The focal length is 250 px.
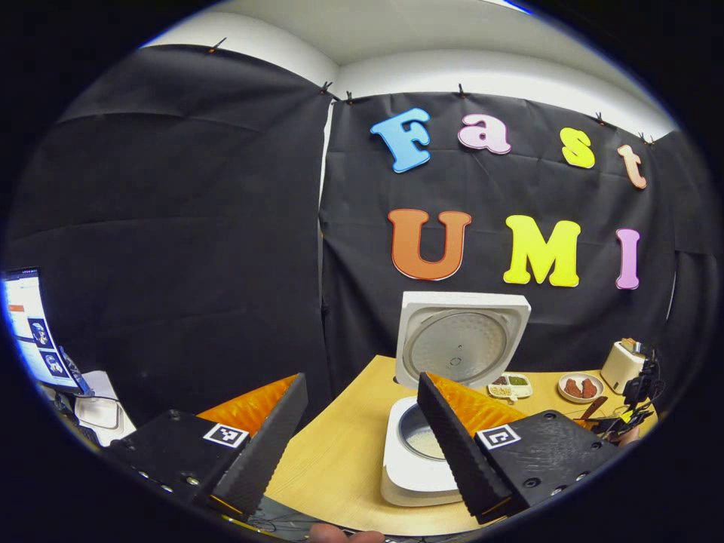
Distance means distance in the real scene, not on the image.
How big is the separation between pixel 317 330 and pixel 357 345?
0.617 feet

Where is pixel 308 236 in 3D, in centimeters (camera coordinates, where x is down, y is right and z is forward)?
(-15.8, -21.1, 92.9)

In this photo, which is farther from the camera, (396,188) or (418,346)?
(396,188)

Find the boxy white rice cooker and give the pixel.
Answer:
[418,460]

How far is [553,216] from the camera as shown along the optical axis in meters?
0.68

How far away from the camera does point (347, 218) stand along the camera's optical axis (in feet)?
3.17

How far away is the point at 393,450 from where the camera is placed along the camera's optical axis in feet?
0.86

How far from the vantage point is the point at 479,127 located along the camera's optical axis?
0.73 meters

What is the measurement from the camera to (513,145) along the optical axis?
0.70m

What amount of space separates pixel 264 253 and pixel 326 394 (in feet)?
2.67

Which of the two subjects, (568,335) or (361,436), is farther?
(568,335)

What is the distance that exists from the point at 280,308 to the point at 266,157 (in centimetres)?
63.1

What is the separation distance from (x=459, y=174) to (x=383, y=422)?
37.76 inches

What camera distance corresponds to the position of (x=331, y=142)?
933 millimetres

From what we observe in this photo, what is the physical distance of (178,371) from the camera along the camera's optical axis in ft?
1.78

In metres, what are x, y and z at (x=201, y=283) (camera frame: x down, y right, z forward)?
(0.042, -0.494, 0.623)

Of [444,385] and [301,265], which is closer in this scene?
[444,385]

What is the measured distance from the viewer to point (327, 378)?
1.06 meters
